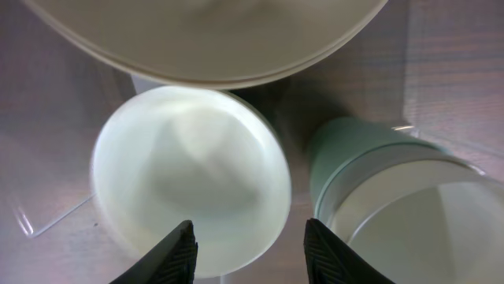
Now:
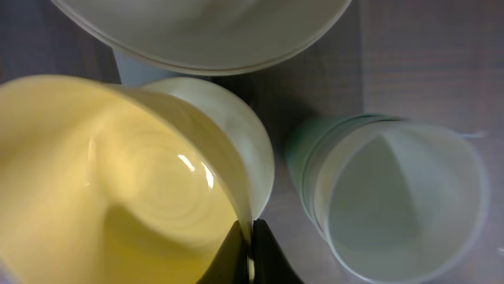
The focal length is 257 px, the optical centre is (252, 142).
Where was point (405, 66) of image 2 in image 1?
[466, 56]
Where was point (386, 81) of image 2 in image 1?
[437, 75]
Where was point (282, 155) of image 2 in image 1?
[304, 152]
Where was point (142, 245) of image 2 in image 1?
hidden
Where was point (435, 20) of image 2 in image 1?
out of view
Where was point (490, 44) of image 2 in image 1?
out of view
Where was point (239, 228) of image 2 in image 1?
on the gripper
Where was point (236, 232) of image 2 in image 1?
on the gripper
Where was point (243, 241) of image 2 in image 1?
on the gripper
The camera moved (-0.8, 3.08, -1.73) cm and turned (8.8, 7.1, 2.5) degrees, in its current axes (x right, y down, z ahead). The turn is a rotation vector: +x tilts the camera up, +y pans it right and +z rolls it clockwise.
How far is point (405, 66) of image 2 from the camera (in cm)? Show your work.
Same point in image 1: (466, 56)
Lens distortion: small
With the camera's turn undone = (466, 56) rotated by (-8.8, -7.1, -2.5) degrees = (408, 96)
Disparity in y = 96 - 66 = 30 px
Pixels from centre = 96 - 142 = -46 px
Depth = (focal length * move down - pixels from centre * move ahead) / disparity = (257 * 3.08 - (-46) * (-1.73)) / 30 = (791.56 - 79.58) / 30 = 711.98 / 30 = 23.7 cm
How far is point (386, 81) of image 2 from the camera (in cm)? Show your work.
Same point in image 1: (437, 75)
Lens distortion: small
With the camera's turn undone = (437, 75) rotated by (-8.8, -7.1, -2.5) degrees = (386, 113)
Disparity in y = 113 - 81 = 32 px
Pixels from centre = 113 - 142 = -29 px
Depth = (focal length * move down - pixels from centre * move ahead) / disparity = (257 * 3.08 - (-29) * (-1.73)) / 32 = (791.56 - 50.17) / 32 = 741.39 / 32 = 23.2 cm
